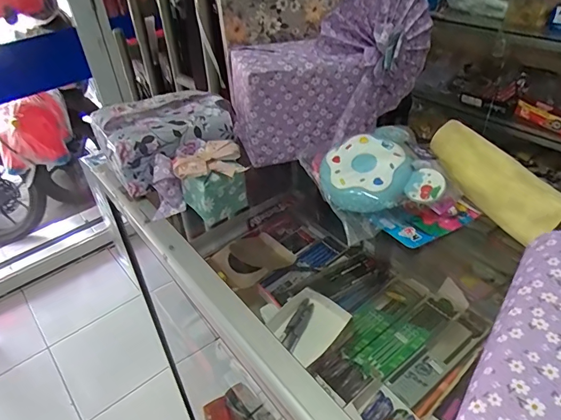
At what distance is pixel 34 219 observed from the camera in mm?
1865

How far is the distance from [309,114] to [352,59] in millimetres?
85

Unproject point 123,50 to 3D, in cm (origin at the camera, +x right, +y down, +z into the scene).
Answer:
(-35.2, -35.7, 95.0)

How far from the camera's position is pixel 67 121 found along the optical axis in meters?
1.707

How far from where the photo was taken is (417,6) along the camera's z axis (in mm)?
550

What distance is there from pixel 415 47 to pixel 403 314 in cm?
38.0

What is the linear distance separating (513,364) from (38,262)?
1.854m

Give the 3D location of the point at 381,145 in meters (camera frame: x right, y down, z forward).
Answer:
(0.120, -0.077, 0.506)

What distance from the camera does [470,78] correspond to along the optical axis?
1.242 m

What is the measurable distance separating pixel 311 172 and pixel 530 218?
0.242 metres

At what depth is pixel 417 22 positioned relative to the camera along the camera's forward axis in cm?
56.4

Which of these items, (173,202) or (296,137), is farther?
(296,137)

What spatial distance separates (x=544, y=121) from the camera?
1.050 m

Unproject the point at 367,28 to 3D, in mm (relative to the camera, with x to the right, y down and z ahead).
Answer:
(109, -227, 530)

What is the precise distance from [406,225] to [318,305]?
0.617 feet

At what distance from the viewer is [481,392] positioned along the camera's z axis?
0.260 metres

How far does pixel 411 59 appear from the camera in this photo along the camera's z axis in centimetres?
59.0

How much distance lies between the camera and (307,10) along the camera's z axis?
0.590m

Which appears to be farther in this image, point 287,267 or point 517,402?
point 287,267

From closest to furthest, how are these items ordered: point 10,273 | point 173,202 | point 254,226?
1. point 173,202
2. point 254,226
3. point 10,273

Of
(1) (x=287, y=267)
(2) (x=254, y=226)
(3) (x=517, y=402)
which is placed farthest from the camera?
(2) (x=254, y=226)

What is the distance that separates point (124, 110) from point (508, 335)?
46.3cm

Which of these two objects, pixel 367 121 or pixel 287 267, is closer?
pixel 367 121
